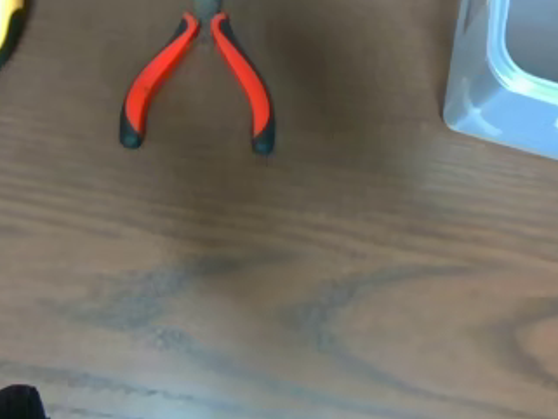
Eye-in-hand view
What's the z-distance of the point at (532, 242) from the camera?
Somewhere near 31.5 centimeters.

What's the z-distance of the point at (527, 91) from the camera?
Somewhere near 23.5 centimeters.

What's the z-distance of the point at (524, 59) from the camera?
Somewhere near 33.3 centimeters.

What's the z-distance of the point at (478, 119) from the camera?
Somewhere near 29.4 centimeters.

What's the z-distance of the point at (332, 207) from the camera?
Somewhere near 31.1 centimeters.

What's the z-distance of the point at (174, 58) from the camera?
Somewhere near 31.5 centimeters.

